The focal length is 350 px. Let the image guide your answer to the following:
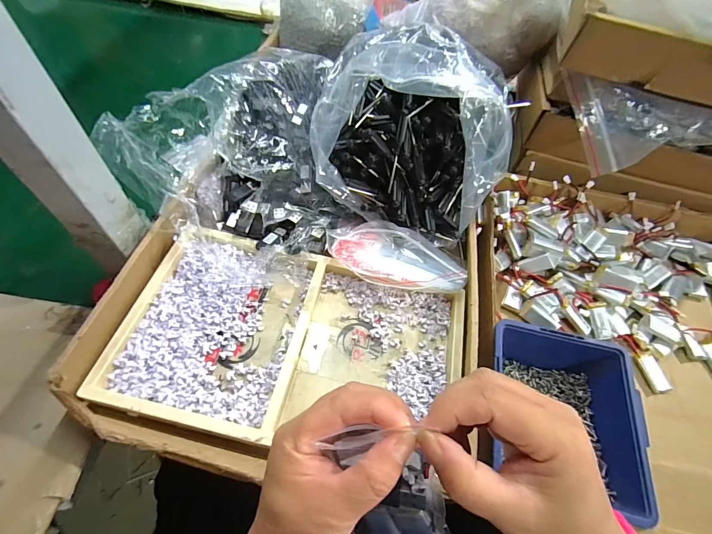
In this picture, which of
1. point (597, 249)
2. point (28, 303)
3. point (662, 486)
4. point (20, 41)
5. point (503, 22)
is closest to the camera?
point (20, 41)

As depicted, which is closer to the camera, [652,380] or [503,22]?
[652,380]

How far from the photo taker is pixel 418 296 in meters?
0.388

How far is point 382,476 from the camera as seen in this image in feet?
0.544

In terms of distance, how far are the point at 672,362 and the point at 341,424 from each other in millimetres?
405

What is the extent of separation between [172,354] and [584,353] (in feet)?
1.300

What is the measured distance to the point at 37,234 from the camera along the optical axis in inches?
17.65

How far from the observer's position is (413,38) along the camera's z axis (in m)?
0.404

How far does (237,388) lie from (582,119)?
0.467 meters

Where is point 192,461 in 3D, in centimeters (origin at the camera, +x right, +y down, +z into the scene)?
(-12.8, 15.2, 27.1)

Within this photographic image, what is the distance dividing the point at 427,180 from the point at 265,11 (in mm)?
618

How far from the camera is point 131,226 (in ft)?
1.118

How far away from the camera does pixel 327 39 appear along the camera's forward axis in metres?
0.571

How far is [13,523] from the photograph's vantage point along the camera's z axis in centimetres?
26.7

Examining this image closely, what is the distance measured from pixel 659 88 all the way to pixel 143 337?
58.8cm

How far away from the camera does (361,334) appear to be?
1.198ft

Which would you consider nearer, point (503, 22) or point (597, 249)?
point (597, 249)

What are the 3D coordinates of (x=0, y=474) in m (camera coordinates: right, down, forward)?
(-0.293, 0.171, 0.286)

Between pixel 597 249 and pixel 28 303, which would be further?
pixel 597 249

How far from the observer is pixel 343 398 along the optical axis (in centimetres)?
18.5

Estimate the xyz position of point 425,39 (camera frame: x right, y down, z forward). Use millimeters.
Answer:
(80, -263, 402)

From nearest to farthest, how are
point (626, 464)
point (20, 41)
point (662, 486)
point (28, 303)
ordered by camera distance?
point (20, 41)
point (626, 464)
point (662, 486)
point (28, 303)

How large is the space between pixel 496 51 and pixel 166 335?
563 mm
